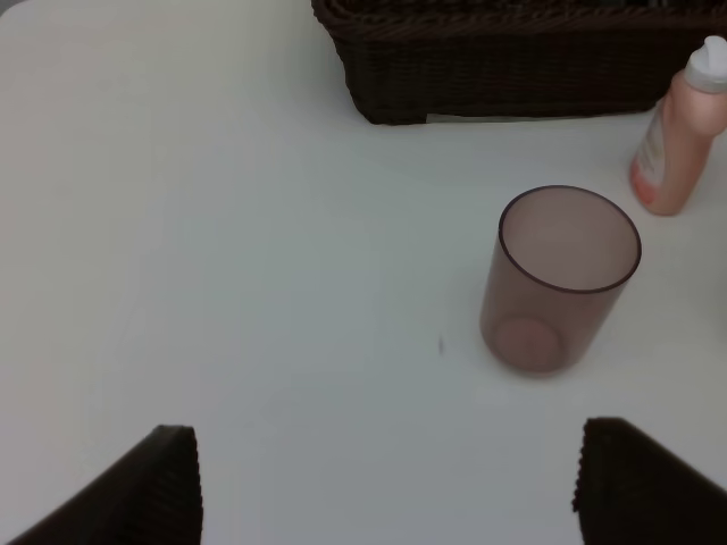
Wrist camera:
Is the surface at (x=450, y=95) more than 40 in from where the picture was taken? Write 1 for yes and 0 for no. 0
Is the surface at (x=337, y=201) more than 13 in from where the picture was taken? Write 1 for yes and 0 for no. 1
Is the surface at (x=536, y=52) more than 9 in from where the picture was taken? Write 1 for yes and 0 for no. 1
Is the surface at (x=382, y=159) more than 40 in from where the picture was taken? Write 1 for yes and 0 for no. 0
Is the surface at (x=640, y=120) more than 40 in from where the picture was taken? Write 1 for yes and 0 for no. 0
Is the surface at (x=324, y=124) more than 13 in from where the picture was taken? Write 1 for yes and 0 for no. 1
